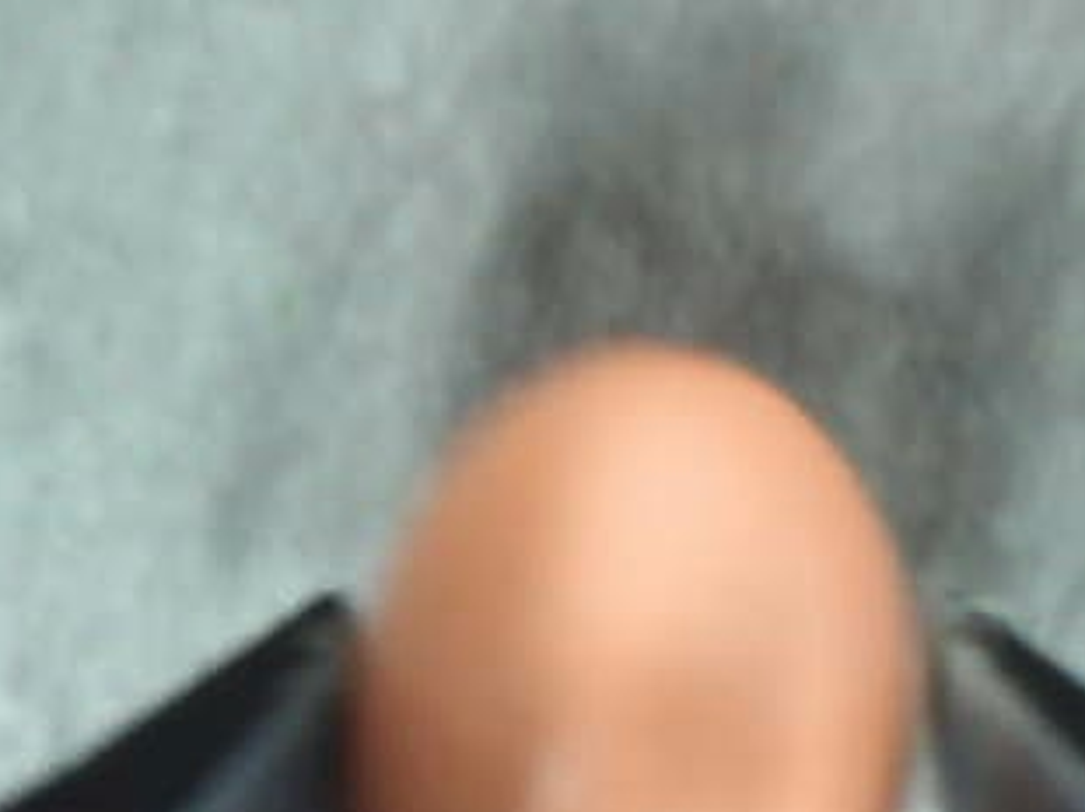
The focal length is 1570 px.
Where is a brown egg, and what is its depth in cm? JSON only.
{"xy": [631, 701], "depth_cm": 10.4}
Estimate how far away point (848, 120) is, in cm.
13.9
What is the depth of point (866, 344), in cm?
14.0
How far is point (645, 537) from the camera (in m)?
0.11
